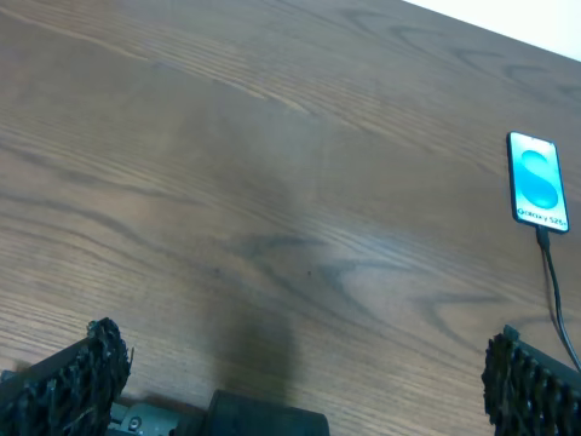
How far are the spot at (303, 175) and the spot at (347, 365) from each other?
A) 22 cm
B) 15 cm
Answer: A
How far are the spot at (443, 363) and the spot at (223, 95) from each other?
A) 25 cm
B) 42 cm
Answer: B
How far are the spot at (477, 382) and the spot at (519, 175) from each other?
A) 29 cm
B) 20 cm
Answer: A
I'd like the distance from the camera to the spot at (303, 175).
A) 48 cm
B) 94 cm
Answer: A
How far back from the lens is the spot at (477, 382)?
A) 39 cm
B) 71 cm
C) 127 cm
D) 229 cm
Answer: A
